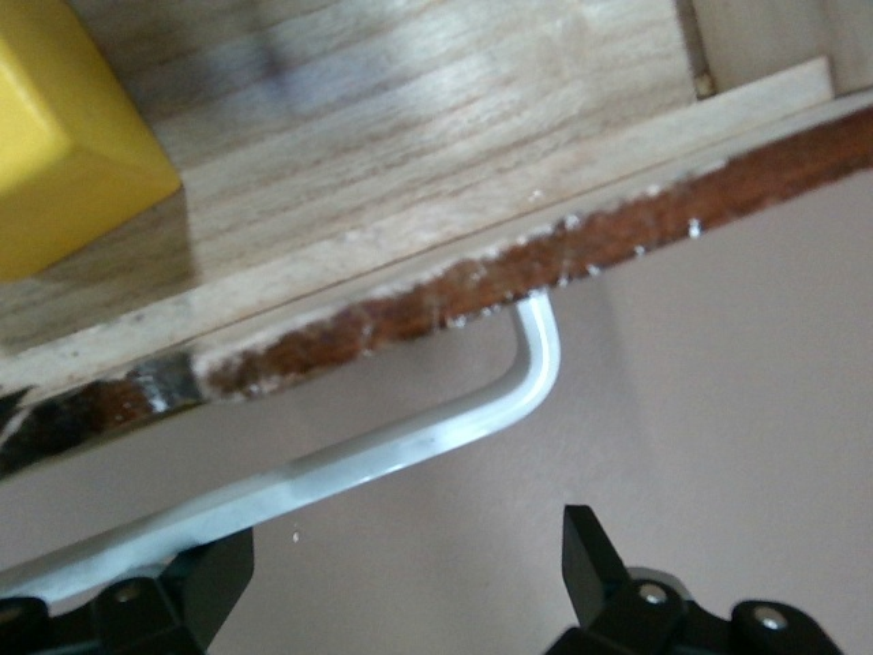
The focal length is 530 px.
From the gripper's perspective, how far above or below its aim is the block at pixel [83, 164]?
Up: 10.5 centimetres
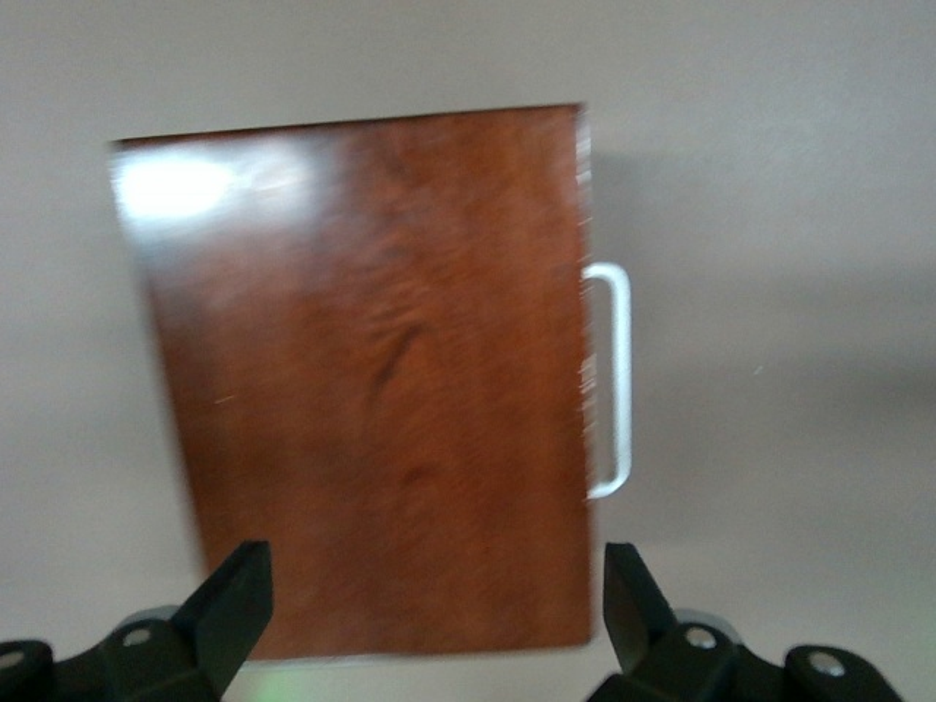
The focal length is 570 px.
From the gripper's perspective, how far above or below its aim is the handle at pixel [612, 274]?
Up: 9.8 centimetres
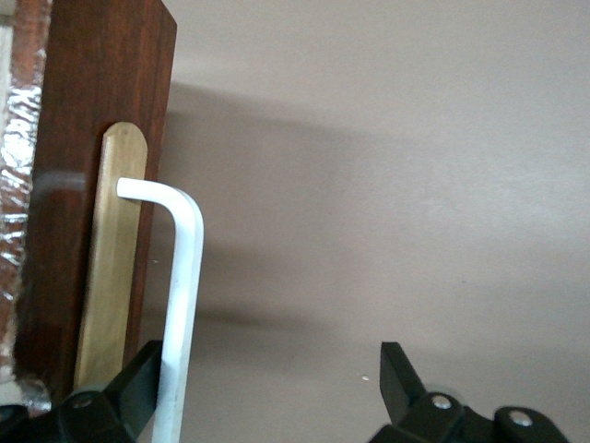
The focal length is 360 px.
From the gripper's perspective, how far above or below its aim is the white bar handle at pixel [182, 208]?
Up: 7.1 centimetres
